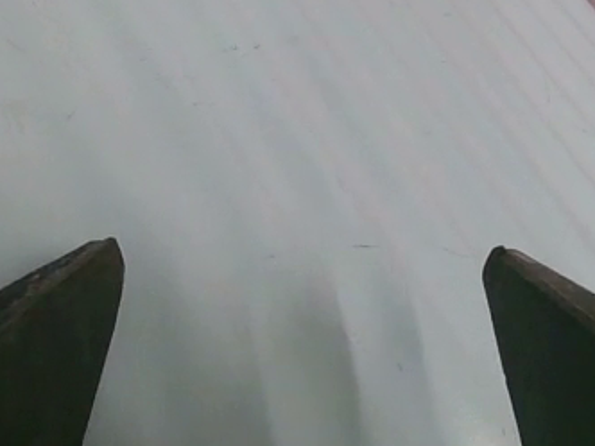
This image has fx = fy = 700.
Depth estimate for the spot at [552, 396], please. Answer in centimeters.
Around 11.1 cm.
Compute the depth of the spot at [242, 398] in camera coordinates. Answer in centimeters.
It's roughly 15.7 cm from the lens.
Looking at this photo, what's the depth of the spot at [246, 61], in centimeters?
It's roughly 20.6 cm from the lens.
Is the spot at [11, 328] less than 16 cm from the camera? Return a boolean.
True
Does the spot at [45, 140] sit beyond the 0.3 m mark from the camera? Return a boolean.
False
